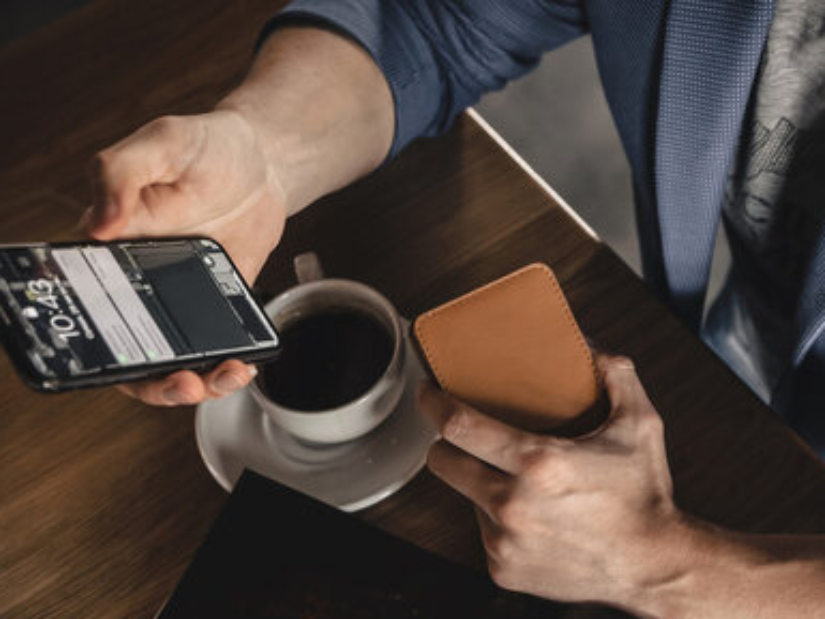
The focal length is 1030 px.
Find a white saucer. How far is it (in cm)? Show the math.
Location: (316, 463)
Opposite edges: (198, 446), (425, 453)
Size in pixels = √((425 − 198)² + (453 − 446)²) = 227 px
Actual size ≈ 12.1 cm
Depth = focal length × actual size / size in pixels = 1030 × 12.1 / 227 = 54.9 cm
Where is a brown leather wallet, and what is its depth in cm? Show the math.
Location: (515, 352)
Opposite edges: (438, 307), (601, 408)
Size in pixels = √((601 − 438)² + (408 − 307)²) = 192 px
Actual size ≈ 9.2 cm
Depth = focal length × actual size / size in pixels = 1030 × 9.2 / 192 = 49.4 cm
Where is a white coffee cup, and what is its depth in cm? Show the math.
Location: (361, 405)
Opposite edges: (335, 442), (341, 279)
Size in pixels = √((341 − 335)² + (442 − 279)²) = 163 px
Actual size ≈ 8.3 cm
Depth = focal length × actual size / size in pixels = 1030 × 8.3 / 163 = 52.4 cm
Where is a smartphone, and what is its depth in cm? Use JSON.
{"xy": [116, 307], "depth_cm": 49.3}
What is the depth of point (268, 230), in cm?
59.9
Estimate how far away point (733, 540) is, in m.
0.535
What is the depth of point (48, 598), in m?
0.541
